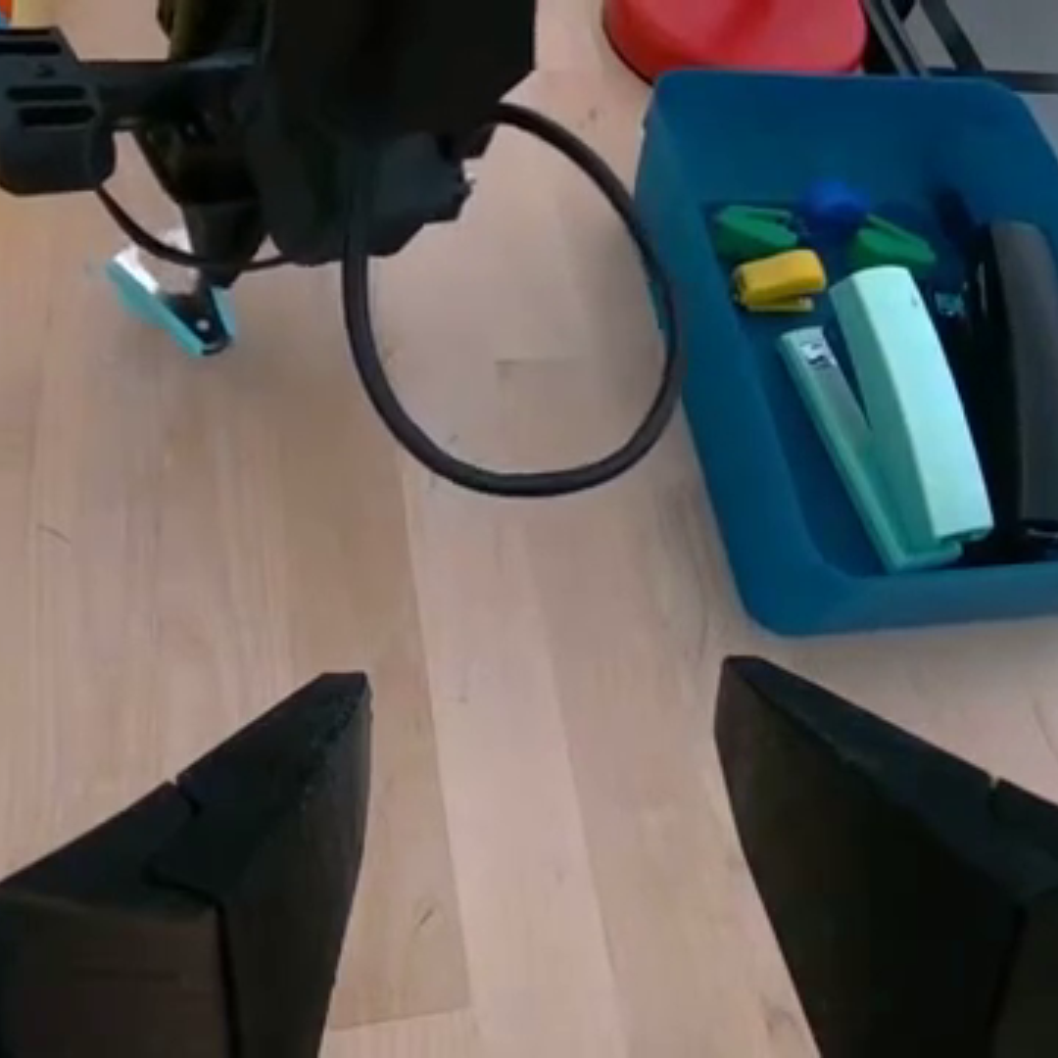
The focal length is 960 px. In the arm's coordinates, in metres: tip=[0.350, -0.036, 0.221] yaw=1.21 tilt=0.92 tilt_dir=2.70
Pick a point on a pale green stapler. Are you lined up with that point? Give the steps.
Pale green stapler: pixel (903, 412)
Going straight down, the gripper lands at: (411, 963)
Error right in the picture: about 0.183 m
Error up in the picture: about 0.191 m
Picture right, in the arm's axes = (cos(yaw), sin(yaw)) = (cos(1.21), sin(1.21)) = (0.353, 0.936)
Picture up, in the arm's axes = (-sin(yaw), cos(yaw)) = (-0.936, 0.353)
Move = error right * picture right + error up * picture up = 0.183 * (0.353, 0.936) + 0.191 * (-0.936, 0.353) = (-0.114, 0.239) m
Target = tip + move = (0.350, -0.036) + (-0.114, 0.239) = (0.236, 0.203) m
Distance to move = sqrt((-0.114)^2 + 0.239^2) = 0.265 m
Lined up (within 0.02 m)? 0.265 >= 0.02, so no
